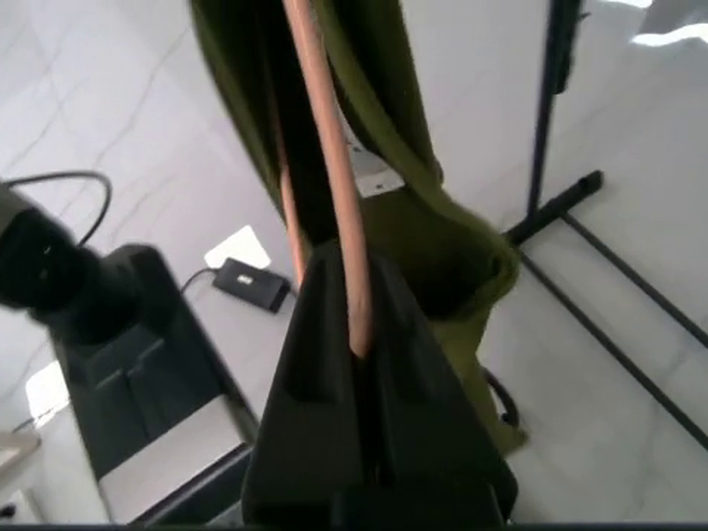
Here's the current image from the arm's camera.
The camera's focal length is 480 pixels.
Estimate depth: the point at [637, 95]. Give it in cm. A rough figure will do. 126
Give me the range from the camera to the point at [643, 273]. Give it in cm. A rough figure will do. 109
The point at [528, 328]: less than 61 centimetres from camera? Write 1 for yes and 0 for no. 0
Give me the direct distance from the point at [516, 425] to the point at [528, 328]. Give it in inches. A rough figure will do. 9
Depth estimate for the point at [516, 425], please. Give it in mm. 1022
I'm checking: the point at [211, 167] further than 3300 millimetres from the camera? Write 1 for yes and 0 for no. 0
